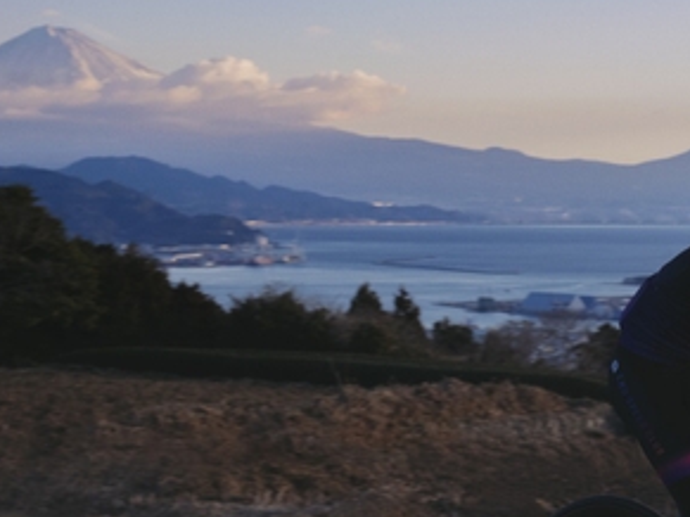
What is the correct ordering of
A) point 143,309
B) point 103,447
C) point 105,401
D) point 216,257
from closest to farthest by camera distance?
point 103,447 < point 105,401 < point 143,309 < point 216,257

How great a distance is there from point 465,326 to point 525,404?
63.8 feet

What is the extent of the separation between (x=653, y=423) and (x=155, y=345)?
1775 inches

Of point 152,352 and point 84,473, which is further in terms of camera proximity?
point 152,352

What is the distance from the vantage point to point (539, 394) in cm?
3062

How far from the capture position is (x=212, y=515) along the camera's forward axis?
17.9 meters

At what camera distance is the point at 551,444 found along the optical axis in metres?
25.5

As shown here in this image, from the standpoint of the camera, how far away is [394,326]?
154 ft

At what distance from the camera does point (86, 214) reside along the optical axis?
7920 centimetres

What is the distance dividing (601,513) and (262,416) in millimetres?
19983

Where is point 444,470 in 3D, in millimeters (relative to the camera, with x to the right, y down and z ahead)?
(1387, 2977, 22557)

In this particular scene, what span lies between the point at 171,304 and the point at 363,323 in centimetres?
816

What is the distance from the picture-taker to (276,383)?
3684cm

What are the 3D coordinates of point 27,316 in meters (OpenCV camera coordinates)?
(-9.73, 1.83, 51.25)

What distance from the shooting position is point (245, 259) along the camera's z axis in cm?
7829

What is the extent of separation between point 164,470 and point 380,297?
3154 cm

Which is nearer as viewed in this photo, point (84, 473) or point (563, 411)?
point (84, 473)

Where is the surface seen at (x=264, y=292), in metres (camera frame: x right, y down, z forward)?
(-2.34, 1.02, 47.94)

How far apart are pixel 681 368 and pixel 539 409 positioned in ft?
80.8

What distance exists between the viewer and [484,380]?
3550cm

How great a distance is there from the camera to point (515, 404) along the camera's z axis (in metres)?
29.5

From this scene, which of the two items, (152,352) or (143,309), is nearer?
(152,352)

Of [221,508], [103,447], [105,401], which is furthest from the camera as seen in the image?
[105,401]
